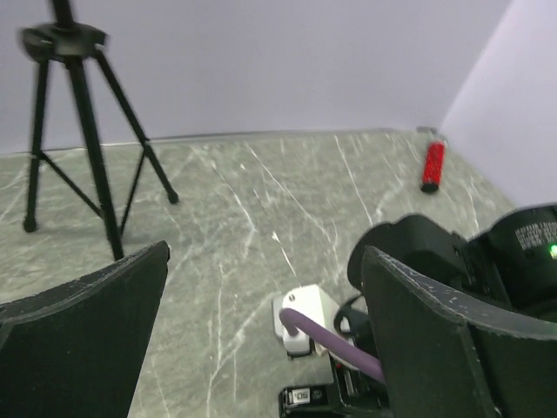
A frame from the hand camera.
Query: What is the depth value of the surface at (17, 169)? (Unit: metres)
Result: 0.598
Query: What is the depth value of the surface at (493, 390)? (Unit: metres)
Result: 0.061
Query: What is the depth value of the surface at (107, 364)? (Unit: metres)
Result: 0.098
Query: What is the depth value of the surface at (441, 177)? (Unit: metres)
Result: 0.822
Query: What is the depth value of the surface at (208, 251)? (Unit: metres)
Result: 0.546
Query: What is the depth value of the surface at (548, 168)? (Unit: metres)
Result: 0.755
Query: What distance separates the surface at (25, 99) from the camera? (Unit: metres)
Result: 0.593
